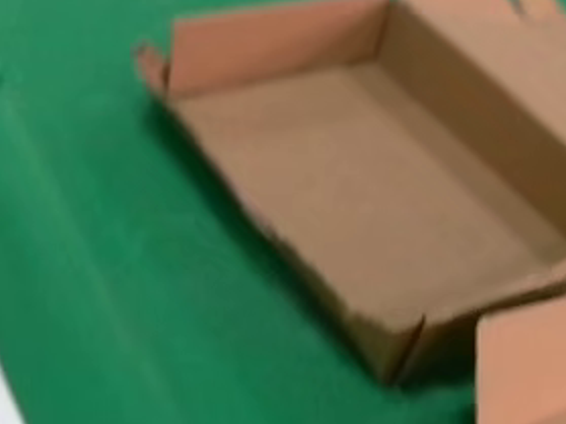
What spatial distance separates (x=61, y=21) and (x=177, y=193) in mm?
184

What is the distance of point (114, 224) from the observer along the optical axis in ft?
1.384

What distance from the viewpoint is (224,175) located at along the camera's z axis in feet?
1.357

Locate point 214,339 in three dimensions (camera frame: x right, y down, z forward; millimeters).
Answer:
(-33, 62, 380)

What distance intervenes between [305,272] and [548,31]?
0.397 m

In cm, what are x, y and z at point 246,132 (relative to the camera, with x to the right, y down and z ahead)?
(-2.3, -4.9, 49.8)

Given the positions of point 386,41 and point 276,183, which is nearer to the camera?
point 276,183

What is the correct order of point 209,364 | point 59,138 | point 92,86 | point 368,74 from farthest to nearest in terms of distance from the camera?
point 368,74 > point 92,86 > point 59,138 > point 209,364

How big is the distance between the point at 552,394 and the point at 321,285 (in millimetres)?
114

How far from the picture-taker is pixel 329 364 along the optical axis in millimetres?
383

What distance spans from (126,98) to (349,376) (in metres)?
0.234

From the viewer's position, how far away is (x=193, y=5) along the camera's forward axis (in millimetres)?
601

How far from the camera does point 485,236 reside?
476mm

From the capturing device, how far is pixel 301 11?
1.717ft

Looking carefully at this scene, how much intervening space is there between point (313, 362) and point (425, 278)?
9.4 cm

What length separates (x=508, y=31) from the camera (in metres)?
0.640

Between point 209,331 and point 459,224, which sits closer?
point 209,331

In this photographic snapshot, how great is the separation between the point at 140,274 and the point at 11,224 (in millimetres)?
73

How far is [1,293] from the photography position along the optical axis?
14.77 inches

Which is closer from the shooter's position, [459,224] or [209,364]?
[209,364]

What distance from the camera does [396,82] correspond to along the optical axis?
0.575m

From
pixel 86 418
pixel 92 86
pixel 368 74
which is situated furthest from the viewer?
pixel 368 74

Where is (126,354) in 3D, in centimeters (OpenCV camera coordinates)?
(-7.2, 6.6, 36.4)
